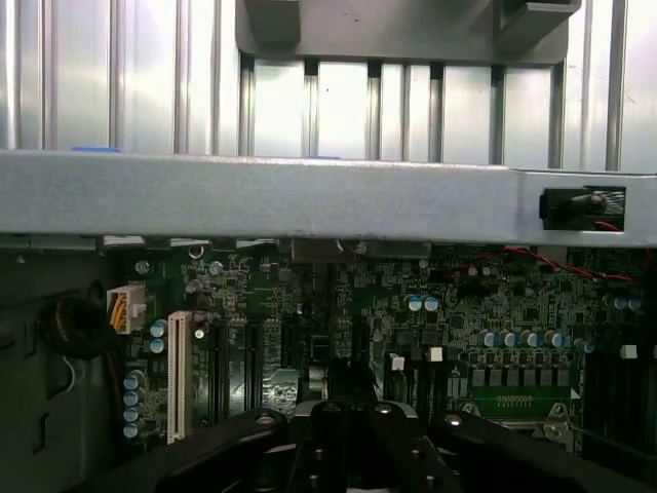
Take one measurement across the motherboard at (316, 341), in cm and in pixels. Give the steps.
Real size ≈ 28.1 cm
Endpoints: (124, 348), (600, 333)
Apparent size = √((600 − 124)² + (348 − 333)²) = 476 px
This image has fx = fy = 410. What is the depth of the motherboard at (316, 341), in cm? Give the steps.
Depth = focal length × real size ÷ apparent size = 410 × 28.1 ÷ 476 = 24.2 cm
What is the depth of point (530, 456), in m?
0.08
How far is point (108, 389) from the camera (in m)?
0.22
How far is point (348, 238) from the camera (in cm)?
8.5
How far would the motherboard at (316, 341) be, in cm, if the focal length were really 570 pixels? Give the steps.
Depth = focal length × real size ÷ apparent size = 570 × 28.1 ÷ 476 = 33.6 cm
